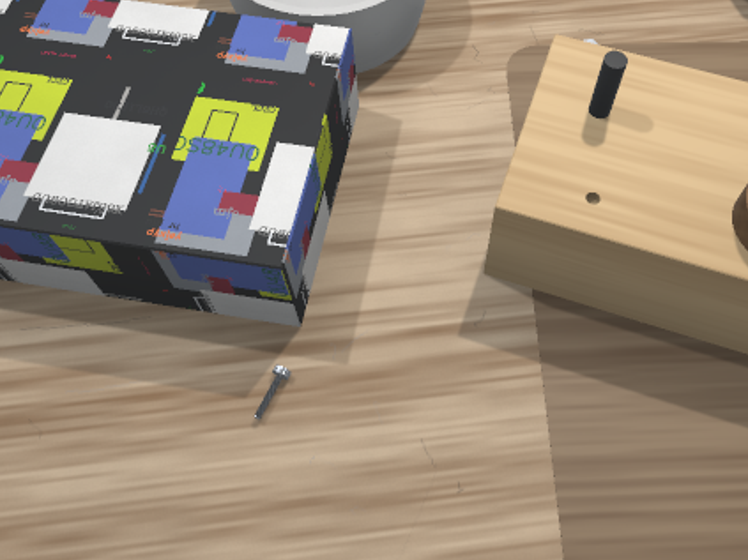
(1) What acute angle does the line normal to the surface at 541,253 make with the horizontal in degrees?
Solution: 0
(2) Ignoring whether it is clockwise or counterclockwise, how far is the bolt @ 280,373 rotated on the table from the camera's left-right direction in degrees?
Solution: 65
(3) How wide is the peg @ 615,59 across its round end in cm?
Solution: 0.9
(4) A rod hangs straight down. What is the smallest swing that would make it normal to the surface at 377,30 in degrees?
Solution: 85
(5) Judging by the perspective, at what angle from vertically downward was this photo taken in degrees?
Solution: 27
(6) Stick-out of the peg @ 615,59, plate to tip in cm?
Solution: 3.0
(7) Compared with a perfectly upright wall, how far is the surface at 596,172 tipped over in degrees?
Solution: 90
